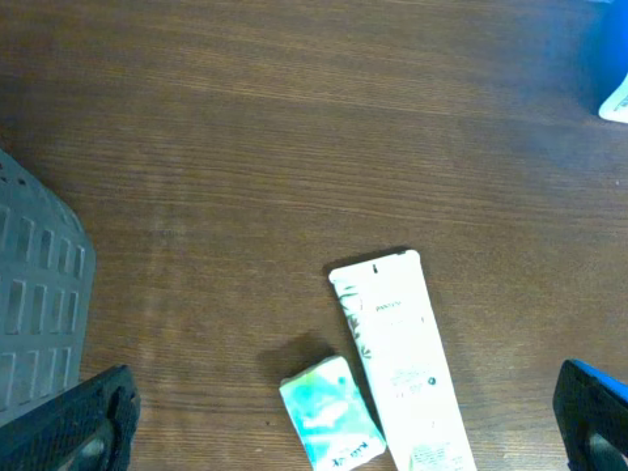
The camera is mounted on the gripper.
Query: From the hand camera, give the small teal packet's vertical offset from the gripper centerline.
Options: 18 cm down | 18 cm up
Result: 18 cm down
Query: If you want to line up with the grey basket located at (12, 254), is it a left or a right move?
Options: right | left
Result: left
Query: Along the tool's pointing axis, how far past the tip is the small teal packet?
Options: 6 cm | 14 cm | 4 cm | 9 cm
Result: 14 cm
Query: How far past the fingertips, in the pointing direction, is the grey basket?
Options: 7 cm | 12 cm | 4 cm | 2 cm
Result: 12 cm
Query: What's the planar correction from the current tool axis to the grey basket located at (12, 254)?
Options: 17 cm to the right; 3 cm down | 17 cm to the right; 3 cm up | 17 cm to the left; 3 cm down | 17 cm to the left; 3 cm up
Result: 17 cm to the left; 3 cm down
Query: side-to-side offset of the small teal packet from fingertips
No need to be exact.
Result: 1 cm to the left
